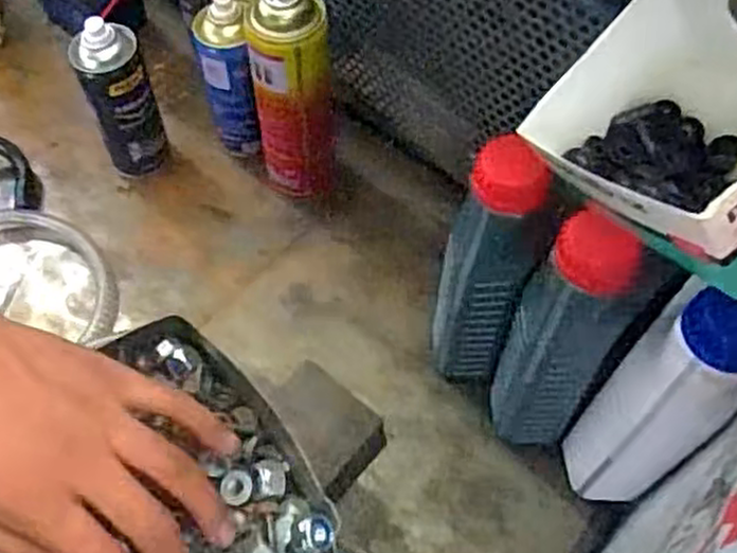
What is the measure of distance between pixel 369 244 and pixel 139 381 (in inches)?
16.62

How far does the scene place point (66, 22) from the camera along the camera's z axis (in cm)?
91.7

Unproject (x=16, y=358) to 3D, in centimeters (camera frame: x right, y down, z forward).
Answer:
(-16.6, 3.8, 36.2)

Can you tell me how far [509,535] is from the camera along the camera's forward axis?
2.138 feet

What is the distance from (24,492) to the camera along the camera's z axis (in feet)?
1.119

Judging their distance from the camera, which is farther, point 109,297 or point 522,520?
point 109,297

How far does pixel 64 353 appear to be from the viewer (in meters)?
0.382

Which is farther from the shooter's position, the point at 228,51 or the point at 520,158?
the point at 228,51

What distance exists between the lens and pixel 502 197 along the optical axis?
494 millimetres

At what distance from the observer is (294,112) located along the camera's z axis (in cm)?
69.1

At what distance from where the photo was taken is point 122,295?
72.6 cm

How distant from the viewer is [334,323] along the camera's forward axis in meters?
0.737

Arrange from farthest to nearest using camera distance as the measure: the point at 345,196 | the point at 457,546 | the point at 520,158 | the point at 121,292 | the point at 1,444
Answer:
the point at 345,196, the point at 121,292, the point at 457,546, the point at 520,158, the point at 1,444

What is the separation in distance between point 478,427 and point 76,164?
475 mm

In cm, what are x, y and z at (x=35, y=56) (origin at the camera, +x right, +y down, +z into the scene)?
(-39.2, -25.9, 88.1)

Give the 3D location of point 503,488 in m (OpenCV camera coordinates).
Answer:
(0.106, 0.170, 0.671)

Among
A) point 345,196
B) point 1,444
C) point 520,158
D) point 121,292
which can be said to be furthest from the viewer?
point 345,196

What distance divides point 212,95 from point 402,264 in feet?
0.805

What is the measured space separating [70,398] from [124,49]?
1.402ft

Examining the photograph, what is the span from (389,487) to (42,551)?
351 mm

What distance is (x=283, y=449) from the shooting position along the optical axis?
0.410 meters

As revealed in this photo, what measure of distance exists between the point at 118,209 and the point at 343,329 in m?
0.260

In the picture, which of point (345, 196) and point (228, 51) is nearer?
point (228, 51)
